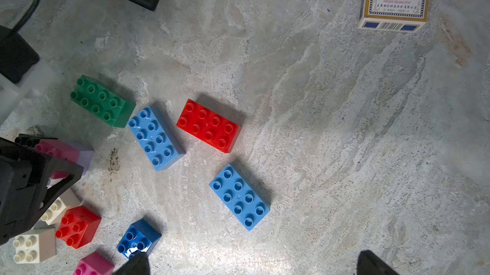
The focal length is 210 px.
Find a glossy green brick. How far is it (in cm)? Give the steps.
Position in the image: (91, 95)
Edges: (94, 114), (109, 89)
Size in pixels = √((109 − 94)² + (114 − 89)²) = 29 px
Real size ≈ 3.2 cm
Depth = focal length × real size / size in pixels = 210 × 3.2 / 29 = 23.2 cm
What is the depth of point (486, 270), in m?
0.207
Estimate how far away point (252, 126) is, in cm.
23.6
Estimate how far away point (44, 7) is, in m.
0.266
